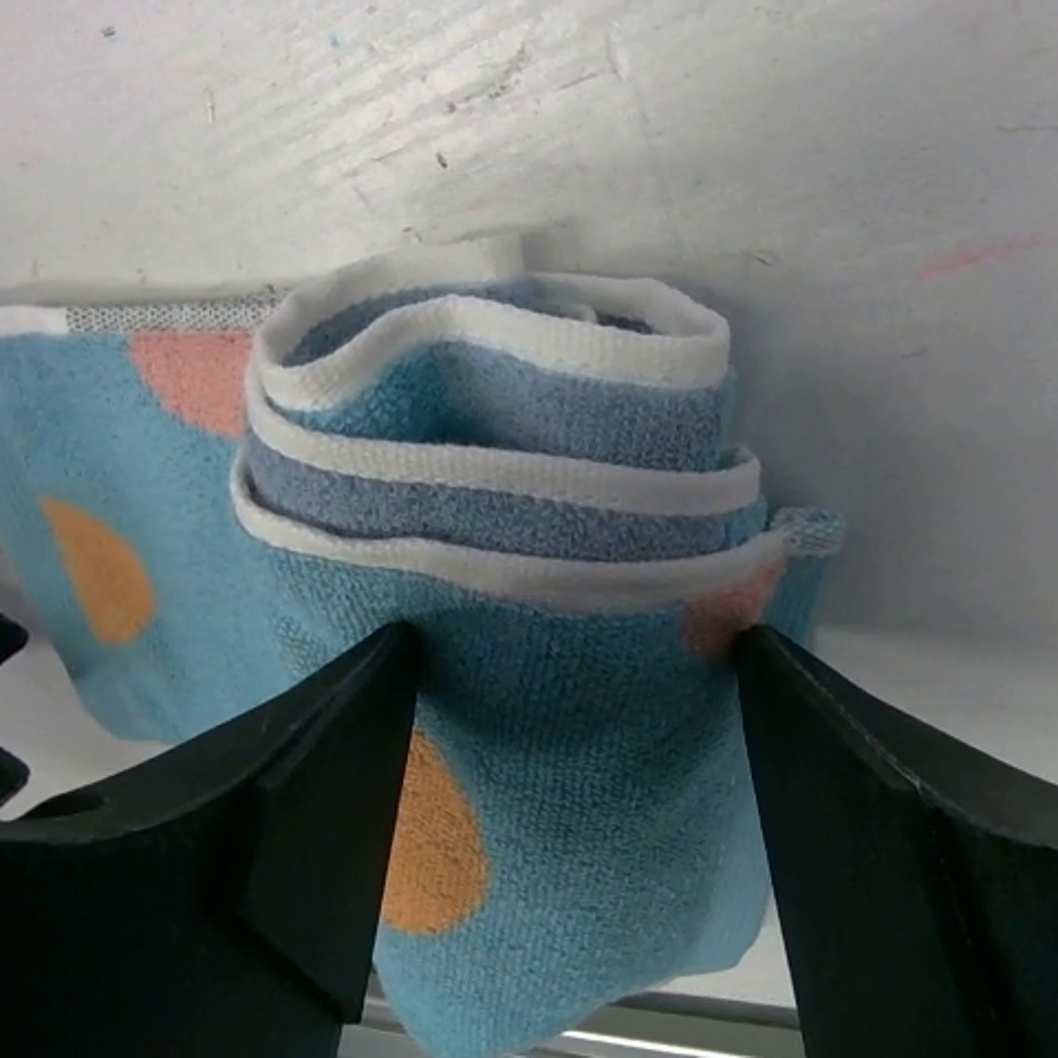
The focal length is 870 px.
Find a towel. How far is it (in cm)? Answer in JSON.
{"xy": [486, 457], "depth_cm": 12.3}
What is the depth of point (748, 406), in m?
0.139
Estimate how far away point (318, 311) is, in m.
0.140
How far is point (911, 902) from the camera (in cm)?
7.2
